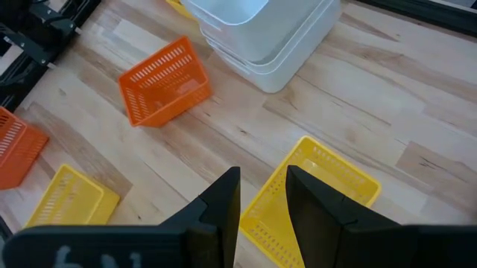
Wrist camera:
Operator: The white basket seen at (270, 74) and the orange basket seen at (165, 85): which of them is farther from the lens?
Robot: orange basket
Operator: How far into the scene is the yellow basket seen at (78, 202), counting from the camera in metres?
Robot: 0.461
Operator: The orange basket seen at (165, 85) — how long is it in metres?
Robot: 0.159
Operator: need distance the white basket seen at (270, 74) to the orange basket seen at (165, 85)
I need it in metres.
Robot: 0.220
Operator: Would you say the orange basket seen at (165, 85) is wider than 0.05 m? (yes/no)
Robot: Yes
